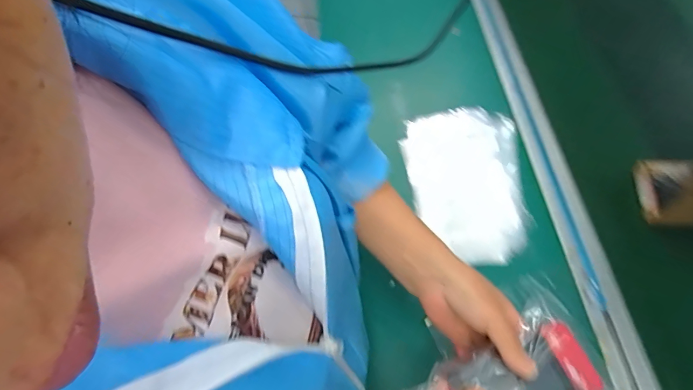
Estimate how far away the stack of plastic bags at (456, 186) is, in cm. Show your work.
Edge pixels: (470, 107), (470, 265)
True size ≈ 23.3 cm
Size in pixels = 265 − 107 = 158 px
Focal length ≈ 410 px
Distance from the camera = focal length × true size / size in pixels = 410 × 23.3 / 158 = 60.5 cm
